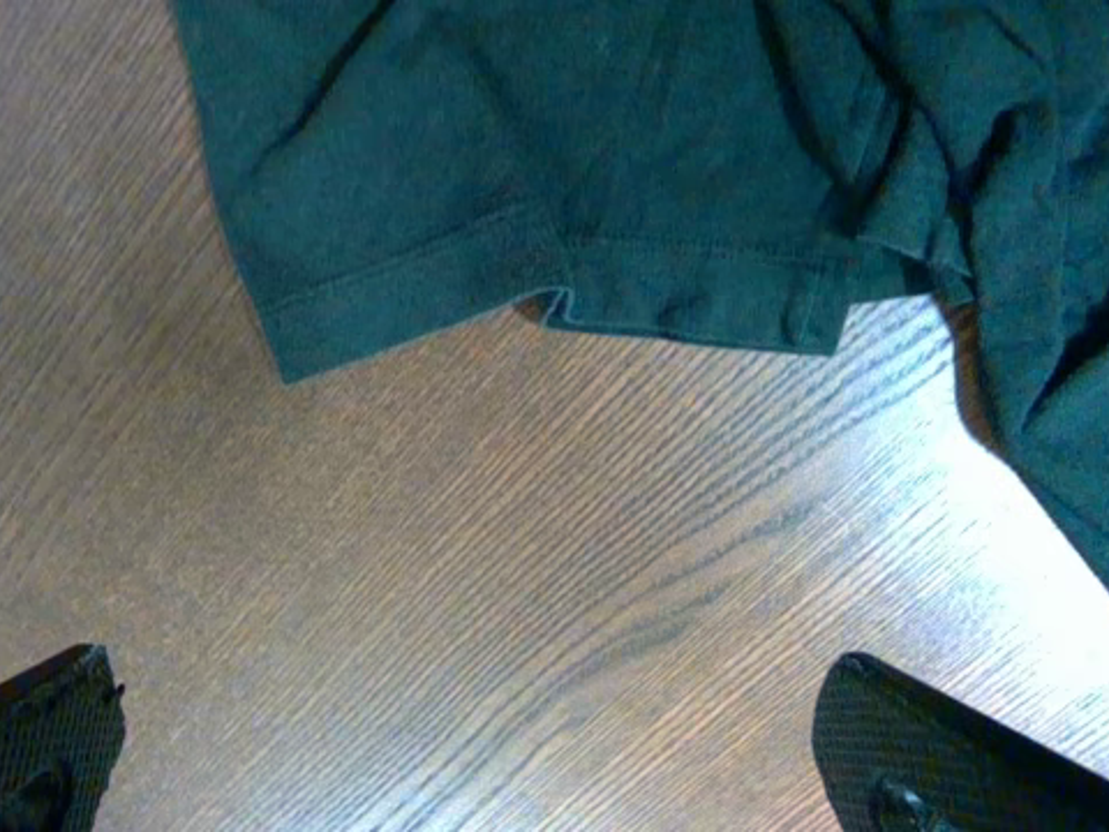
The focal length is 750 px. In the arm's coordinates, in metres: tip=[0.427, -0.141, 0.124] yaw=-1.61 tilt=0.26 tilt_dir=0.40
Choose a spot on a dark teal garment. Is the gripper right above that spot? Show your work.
Dark teal garment: at (708, 169)
Spot straight below the gripper: (519, 448)
Offset right in the picture ≈ 0.048 m
Offset up in the picture ≈ 0.078 m
Picture right, in the arm's axes = (cos(yaw), sin(yaw)) = (cos(-1.61), sin(-1.61)) = (-0.039, -0.999)
Picture up, in the arm's axes = (-sin(yaw), cos(yaw)) = (0.999, -0.039)
Move = offset right × picture right + offset up × picture up = 0.048 × (-0.039, -0.999) + 0.078 × (0.999, -0.039) = (0.076, -0.051) m
New position = tip + move = (0.427, -0.141) + (0.076, -0.051) = (0.503, -0.192) m
Distance to move = √(0.076² + (-0.051)²) = 0.092 m
Lined up (within 0.02 m)? 0.092 ≥ 0.02, so no
